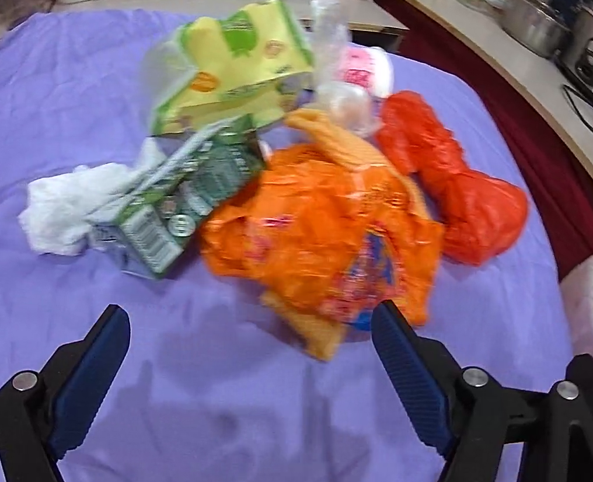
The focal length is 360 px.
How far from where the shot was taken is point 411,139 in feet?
0.899

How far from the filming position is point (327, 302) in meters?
0.174

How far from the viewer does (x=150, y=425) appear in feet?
0.538

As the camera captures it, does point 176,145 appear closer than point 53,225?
No

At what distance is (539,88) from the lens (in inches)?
19.61

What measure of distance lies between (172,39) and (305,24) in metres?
0.431

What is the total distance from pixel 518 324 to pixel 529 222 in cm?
13.5

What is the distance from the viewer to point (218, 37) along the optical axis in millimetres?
221

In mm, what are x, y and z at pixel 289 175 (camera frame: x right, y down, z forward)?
(-3, -32, 176)

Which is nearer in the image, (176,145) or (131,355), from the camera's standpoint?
(131,355)

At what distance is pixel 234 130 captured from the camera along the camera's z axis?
0.217 m

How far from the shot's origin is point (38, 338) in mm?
166

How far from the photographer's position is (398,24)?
0.638 metres

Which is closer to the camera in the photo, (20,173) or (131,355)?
(131,355)

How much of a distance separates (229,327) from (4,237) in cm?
16.9

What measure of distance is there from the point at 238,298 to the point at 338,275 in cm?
7.4

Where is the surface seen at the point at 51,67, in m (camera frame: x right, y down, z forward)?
(-0.263, -0.186, 0.289)

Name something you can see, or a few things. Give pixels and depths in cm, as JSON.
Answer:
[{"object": "green carton", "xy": [183, 202], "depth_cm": 18.8}, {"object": "pink packet", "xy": [367, 67], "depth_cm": 33.1}, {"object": "yellow-green wrapper", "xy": [241, 67], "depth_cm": 26.0}, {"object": "orange plastic bag", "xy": [323, 231], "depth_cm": 16.7}, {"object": "red plastic bag", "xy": [457, 178], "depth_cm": 26.2}, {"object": "crumpled white tissue", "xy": [66, 208], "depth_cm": 18.1}]
